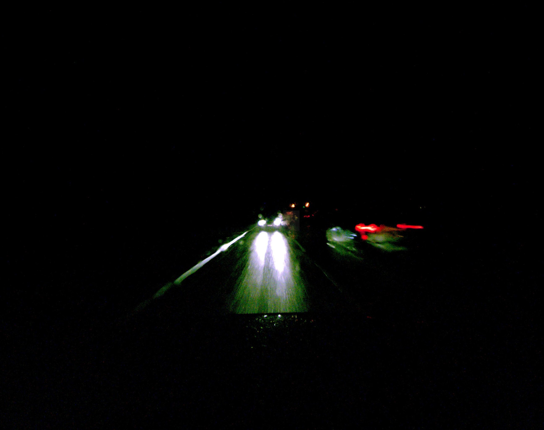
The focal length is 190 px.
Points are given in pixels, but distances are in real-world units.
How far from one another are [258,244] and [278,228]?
36.5ft

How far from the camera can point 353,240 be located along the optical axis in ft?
20.6

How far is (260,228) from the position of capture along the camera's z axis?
23439 millimetres

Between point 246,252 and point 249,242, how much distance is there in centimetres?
289

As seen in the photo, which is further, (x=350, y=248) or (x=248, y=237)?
(x=248, y=237)

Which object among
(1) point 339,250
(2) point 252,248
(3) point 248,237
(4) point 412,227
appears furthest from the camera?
(3) point 248,237

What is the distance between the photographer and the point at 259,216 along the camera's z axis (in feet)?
154

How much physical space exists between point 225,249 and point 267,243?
2629 mm

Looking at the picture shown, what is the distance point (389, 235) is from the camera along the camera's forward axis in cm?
473

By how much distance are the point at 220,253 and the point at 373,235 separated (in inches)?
236

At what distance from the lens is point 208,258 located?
275 inches

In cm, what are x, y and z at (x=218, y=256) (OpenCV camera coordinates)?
(-227, 164, 794)

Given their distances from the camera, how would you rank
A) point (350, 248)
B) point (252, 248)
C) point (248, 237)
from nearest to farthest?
point (350, 248) → point (252, 248) → point (248, 237)

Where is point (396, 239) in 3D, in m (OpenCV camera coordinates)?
(3.01, 0.54, 4.65)

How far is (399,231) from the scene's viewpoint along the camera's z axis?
4.59 meters

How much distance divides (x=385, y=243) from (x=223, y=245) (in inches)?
292

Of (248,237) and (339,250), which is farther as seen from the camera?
(248,237)

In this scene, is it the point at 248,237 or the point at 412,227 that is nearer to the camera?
the point at 412,227

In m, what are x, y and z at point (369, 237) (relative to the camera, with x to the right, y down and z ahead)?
(2.64, 0.57, 5.26)

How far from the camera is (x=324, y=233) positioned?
16432 millimetres

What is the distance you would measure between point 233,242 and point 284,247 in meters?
3.44

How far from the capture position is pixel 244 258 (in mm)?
7661

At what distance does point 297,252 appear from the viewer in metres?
8.51
